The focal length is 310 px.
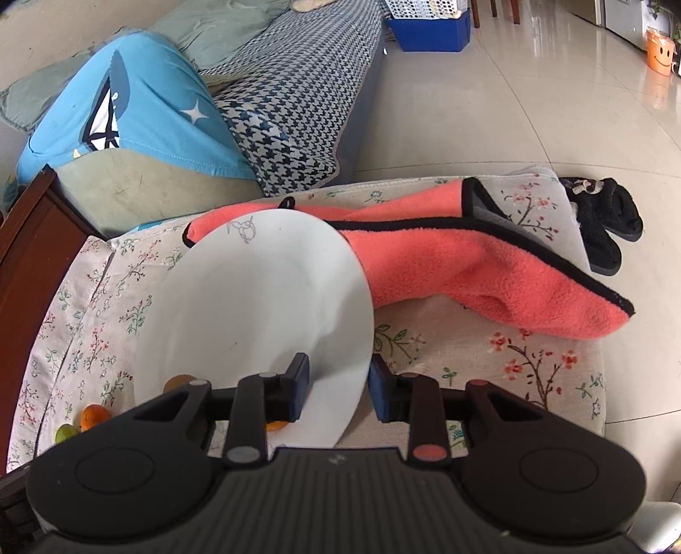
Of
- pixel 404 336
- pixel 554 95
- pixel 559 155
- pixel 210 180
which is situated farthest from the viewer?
pixel 554 95

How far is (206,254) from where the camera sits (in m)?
0.25

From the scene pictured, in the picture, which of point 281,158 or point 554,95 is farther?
point 554,95

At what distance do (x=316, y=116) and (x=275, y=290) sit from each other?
1.458ft

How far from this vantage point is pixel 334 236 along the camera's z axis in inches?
7.33

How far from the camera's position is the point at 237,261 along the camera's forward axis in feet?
0.77

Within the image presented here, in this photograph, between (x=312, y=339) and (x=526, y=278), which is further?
(x=312, y=339)

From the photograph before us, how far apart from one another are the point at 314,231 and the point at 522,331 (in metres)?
0.14

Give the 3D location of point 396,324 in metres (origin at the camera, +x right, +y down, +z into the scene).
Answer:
(0.037, 0.022, 0.187)

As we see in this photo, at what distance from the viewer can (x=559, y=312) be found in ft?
0.42

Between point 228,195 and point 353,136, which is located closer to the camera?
point 228,195

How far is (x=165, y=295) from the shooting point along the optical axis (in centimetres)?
24.7

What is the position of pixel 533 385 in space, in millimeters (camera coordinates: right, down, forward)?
(106, 52, 140)

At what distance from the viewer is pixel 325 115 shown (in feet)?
1.83

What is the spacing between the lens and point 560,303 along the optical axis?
12.5cm

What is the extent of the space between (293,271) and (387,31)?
1718mm

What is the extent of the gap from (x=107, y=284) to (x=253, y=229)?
0.28 m

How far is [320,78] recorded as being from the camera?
0.55 meters

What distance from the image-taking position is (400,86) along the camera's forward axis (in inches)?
40.73

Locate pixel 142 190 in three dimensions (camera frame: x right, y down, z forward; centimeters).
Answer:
(-24.3, -12.2, 33.4)

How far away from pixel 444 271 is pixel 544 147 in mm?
781

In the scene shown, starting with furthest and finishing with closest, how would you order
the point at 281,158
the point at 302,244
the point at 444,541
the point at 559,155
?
1. the point at 559,155
2. the point at 281,158
3. the point at 302,244
4. the point at 444,541
